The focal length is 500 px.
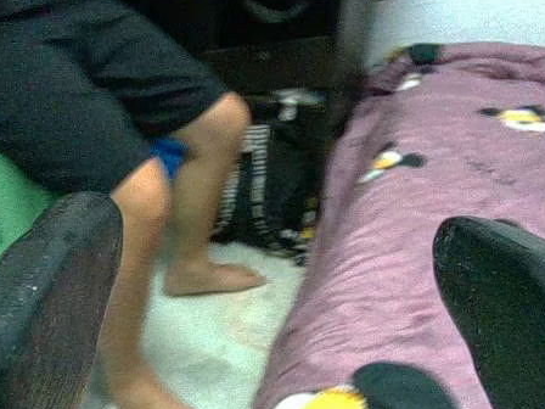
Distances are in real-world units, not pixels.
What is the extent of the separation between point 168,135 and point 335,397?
59.3 cm

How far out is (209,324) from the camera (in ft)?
3.563

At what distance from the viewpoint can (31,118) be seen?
649 millimetres

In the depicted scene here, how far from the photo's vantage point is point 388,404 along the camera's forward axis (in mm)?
462

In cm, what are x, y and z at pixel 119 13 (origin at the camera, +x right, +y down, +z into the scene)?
(-26.7, -33.3, 84.5)

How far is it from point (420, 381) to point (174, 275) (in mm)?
718

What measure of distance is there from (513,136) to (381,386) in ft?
2.203

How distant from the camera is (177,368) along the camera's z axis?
98.8cm

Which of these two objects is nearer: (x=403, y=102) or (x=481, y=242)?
(x=481, y=242)

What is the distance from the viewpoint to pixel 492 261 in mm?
84

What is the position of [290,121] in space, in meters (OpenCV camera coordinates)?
(0.040, -0.201, 1.184)

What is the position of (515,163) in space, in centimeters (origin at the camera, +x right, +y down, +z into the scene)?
(42.1, -7.2, 87.7)

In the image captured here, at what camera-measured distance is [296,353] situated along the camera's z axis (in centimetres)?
55.5

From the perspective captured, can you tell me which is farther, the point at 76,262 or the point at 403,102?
the point at 403,102

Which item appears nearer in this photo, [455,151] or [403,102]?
[455,151]

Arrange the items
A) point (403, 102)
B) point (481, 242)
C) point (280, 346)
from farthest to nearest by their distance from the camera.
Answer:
point (403, 102), point (280, 346), point (481, 242)

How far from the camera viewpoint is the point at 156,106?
34.13 inches

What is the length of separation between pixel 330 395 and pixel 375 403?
43 millimetres

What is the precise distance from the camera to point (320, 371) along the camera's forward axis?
0.511 m

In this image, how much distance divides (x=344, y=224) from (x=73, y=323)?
702mm

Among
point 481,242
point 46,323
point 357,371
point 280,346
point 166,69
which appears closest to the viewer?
point 46,323

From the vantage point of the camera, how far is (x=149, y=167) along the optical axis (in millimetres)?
696

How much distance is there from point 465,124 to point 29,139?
794 mm
